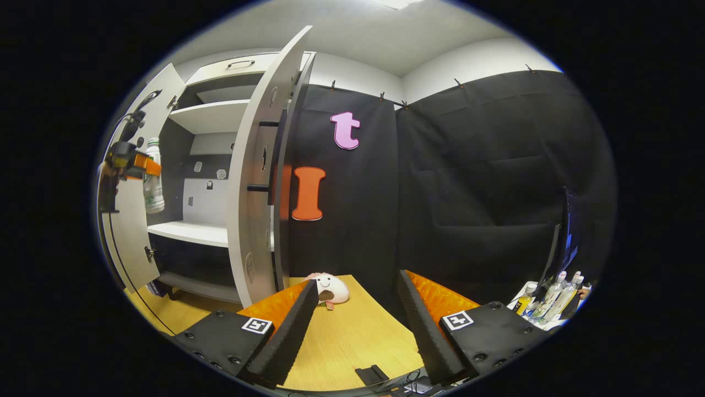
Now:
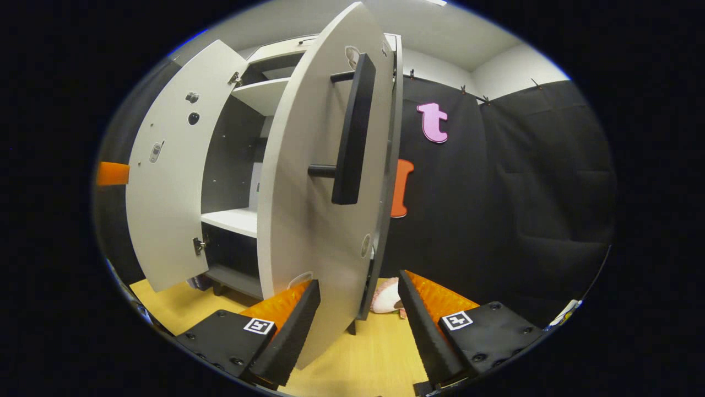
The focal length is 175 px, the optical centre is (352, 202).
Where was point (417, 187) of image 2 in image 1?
[329, 191]
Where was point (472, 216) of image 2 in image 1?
[387, 213]
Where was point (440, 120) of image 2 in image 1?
[353, 128]
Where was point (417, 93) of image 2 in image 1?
[332, 104]
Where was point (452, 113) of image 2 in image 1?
[365, 120]
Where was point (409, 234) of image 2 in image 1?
[324, 234]
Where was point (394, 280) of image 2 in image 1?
[314, 275]
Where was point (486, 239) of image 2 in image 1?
[405, 232]
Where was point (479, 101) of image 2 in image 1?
[396, 106]
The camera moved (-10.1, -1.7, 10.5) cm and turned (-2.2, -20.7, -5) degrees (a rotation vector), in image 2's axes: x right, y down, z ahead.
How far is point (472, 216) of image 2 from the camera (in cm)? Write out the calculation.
Match in image 1: (387, 213)
Lens distortion: too large to triangulate
Estimated depth ~ 82.2 cm
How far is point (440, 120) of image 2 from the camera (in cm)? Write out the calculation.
Match in image 1: (353, 128)
Lens distortion: too large to triangulate
Estimated depth ~ 79.2 cm
